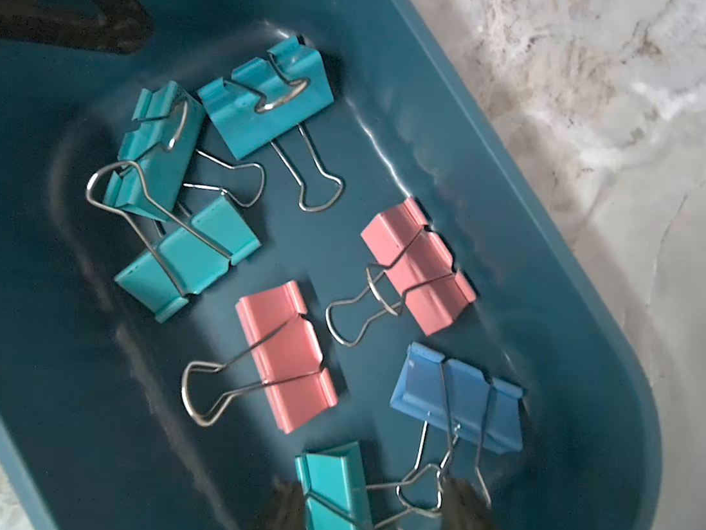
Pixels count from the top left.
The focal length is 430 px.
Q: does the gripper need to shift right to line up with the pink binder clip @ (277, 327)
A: No.
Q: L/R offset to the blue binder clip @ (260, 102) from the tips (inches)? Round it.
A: 2 left
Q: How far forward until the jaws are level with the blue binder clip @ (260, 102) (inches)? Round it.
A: 5
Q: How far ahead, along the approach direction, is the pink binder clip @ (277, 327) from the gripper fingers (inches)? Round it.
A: 3
